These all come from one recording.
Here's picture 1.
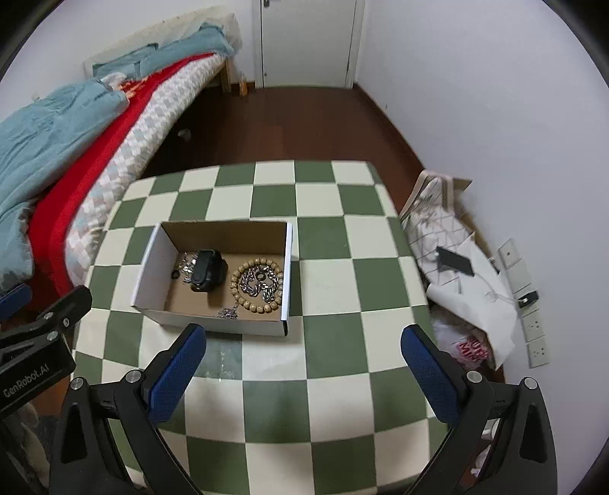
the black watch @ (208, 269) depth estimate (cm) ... 26.6
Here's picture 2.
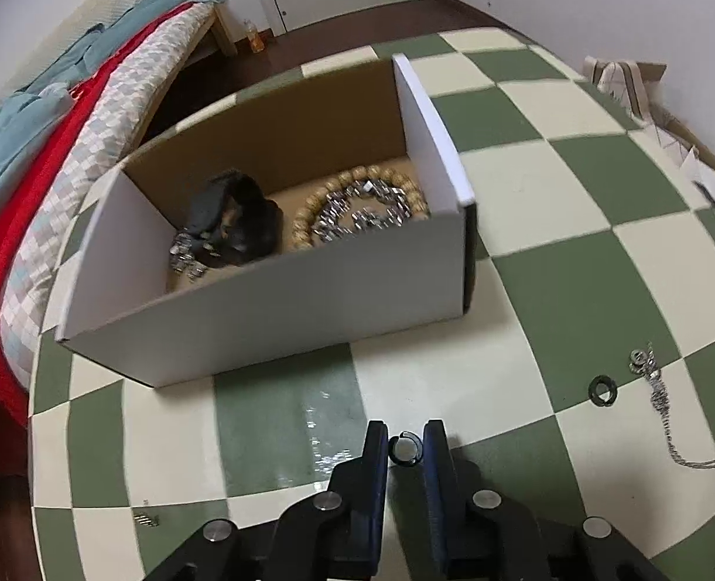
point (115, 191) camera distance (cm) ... 17.9
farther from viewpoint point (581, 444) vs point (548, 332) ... point (548, 332)
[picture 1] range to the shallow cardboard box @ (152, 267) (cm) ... 25.9
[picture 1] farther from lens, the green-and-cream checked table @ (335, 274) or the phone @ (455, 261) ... phone
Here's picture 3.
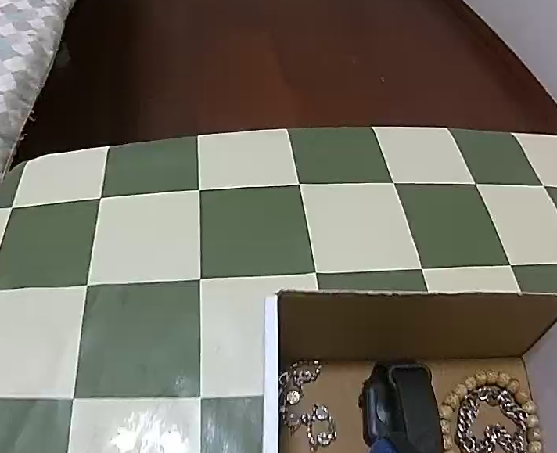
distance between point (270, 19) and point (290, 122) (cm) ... 57.0
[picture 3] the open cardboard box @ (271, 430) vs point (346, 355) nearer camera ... open cardboard box @ (271, 430)
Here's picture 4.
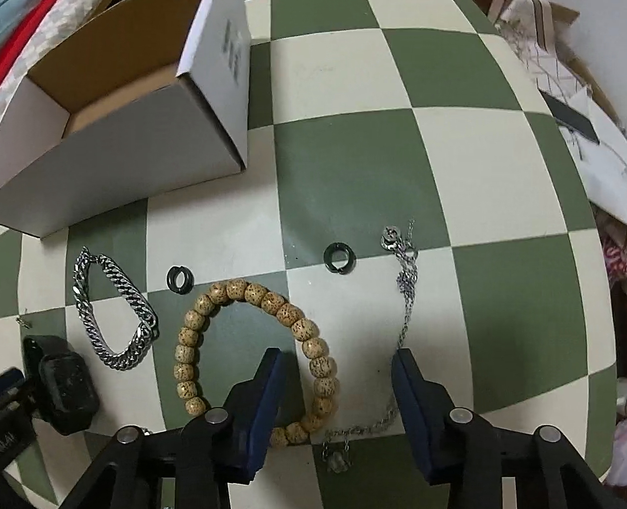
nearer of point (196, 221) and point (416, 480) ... point (416, 480)
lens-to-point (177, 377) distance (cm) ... 12.9
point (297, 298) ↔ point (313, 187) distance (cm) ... 5.4
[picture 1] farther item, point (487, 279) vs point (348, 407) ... point (487, 279)
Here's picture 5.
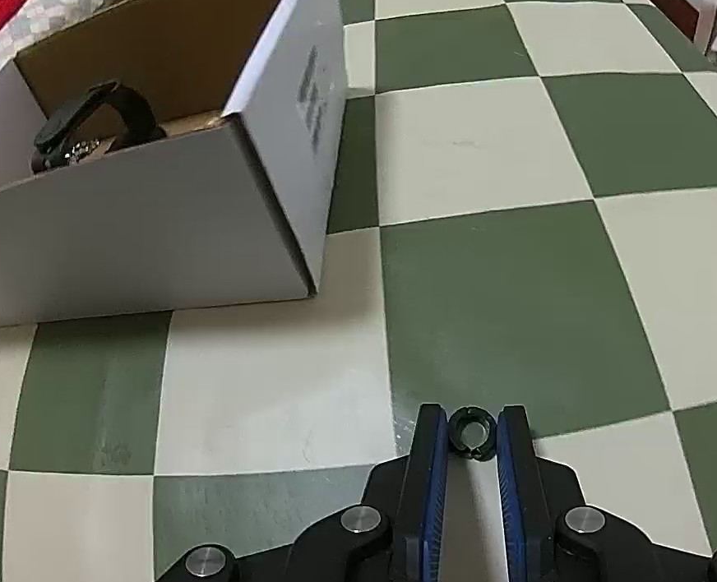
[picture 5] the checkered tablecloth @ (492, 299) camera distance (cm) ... 15.1
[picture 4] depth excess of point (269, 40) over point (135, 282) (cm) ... 3.0
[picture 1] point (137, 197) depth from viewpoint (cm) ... 39.8
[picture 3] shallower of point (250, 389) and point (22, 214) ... point (250, 389)
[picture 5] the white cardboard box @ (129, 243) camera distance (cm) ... 14.3
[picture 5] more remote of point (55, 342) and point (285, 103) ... point (55, 342)
